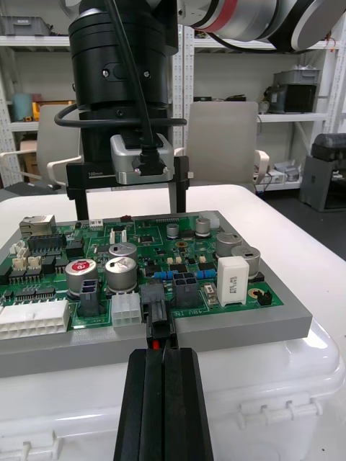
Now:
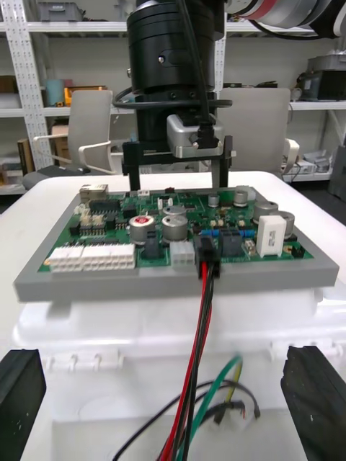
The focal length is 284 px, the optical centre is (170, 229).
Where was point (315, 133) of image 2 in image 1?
[284, 144]
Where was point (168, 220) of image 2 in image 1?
[112, 264]
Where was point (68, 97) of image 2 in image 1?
[37, 112]
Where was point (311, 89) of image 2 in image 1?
[277, 102]
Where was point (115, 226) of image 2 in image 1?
[55, 270]
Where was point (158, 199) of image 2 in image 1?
[112, 231]
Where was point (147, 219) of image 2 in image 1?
[87, 264]
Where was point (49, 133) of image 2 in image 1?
[17, 149]
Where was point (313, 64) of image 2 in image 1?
[279, 78]
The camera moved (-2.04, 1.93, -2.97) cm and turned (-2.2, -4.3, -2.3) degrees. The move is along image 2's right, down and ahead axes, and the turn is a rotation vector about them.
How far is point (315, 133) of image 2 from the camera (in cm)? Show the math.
In image 1: (284, 144)
Lens distortion: small
With the camera's turn undone = (284, 144) rotated by (2.2, 4.3, 2.3) degrees = (315, 134)
Parallax in y = 134 - 133 = 1 px, too small to triangulate
Depth ≈ 275.4 cm
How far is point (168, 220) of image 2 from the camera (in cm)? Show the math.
In image 1: (112, 264)
Lens distortion: small
With the camera's turn undone = (112, 264) rotated by (2.2, 4.3, 2.3) degrees = (133, 251)
Parallax in x = 133 - 168 = -35 px
Pixels from centre = 133 - 170 = -37 px
Depth = (focal length × move right - pixels from centre × move ahead) / parallax = (284 × (-2.04) - (-37) × (-2.97)) / (-35) = (-579.36 - 109.89) / (-35) = -689.25 / (-35) = 19.7 cm
